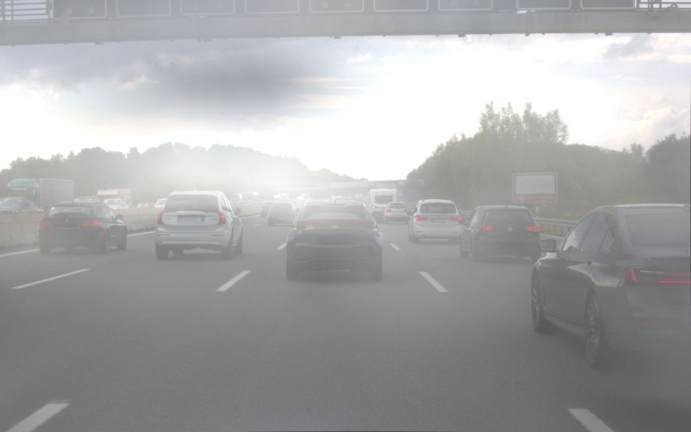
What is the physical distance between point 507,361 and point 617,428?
3.35 meters

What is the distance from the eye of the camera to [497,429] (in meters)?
8.55

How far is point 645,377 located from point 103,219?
24.3 m

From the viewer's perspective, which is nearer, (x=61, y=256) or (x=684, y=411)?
(x=684, y=411)

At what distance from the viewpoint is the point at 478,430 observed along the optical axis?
846 cm

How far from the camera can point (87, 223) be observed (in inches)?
1261

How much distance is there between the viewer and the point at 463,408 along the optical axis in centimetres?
945

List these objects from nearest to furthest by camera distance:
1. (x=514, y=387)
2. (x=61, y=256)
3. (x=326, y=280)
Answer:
(x=514, y=387) → (x=326, y=280) → (x=61, y=256)

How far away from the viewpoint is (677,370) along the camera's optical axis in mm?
9308

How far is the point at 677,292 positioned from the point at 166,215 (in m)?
21.3

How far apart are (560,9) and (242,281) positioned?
14.0 m

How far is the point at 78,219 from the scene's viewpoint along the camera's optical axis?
32.0 meters

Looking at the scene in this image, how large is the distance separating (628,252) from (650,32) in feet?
84.1

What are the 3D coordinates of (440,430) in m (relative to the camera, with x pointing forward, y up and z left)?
(8.41, -1.48, -0.66)

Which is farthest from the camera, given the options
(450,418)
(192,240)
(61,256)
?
(61,256)

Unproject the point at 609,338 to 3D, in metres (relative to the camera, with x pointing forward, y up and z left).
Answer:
(9.48, -0.97, -2.05)

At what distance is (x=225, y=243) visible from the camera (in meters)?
29.5

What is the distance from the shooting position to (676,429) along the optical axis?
912cm

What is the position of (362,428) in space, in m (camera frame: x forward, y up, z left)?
(8.38, -1.47, -0.13)

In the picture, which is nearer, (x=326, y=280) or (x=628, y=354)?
(x=628, y=354)

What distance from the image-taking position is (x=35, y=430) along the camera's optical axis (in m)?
8.29

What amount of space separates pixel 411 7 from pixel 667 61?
7.23 metres

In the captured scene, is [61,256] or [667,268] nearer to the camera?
[667,268]
